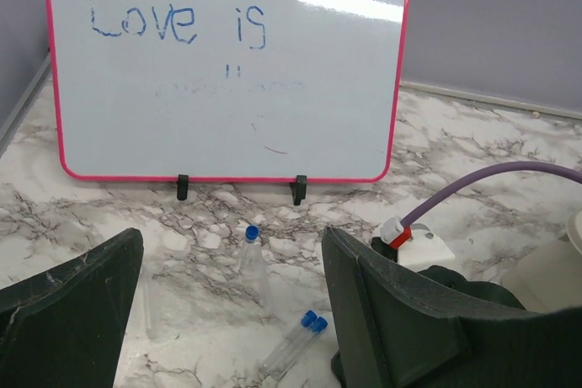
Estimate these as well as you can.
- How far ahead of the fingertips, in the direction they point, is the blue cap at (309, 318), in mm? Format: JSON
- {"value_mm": 69}
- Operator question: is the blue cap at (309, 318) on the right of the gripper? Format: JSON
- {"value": true}
